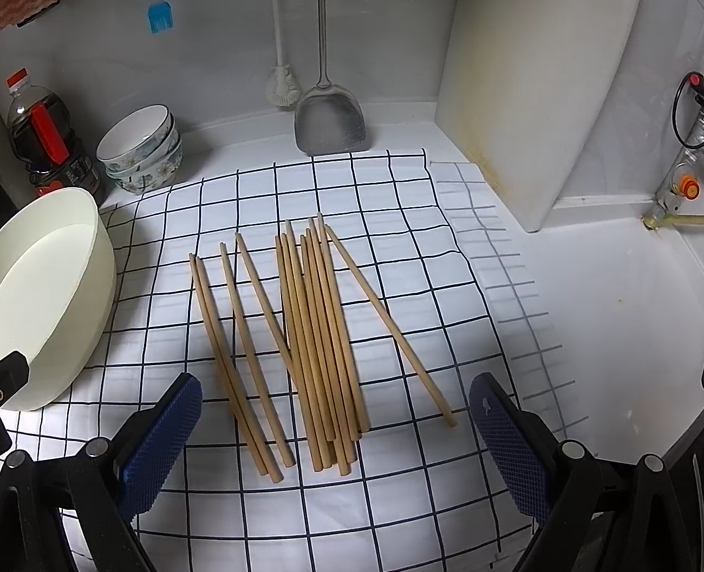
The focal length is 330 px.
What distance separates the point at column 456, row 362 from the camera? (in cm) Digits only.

27.5

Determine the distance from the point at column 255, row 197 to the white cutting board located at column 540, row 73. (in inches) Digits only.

14.1

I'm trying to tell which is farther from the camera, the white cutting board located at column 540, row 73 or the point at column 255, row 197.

point at column 255, row 197

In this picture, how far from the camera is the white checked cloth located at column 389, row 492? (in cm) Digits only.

21.2

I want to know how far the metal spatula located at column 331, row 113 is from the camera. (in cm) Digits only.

38.7

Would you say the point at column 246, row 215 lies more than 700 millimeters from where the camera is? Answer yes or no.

No.

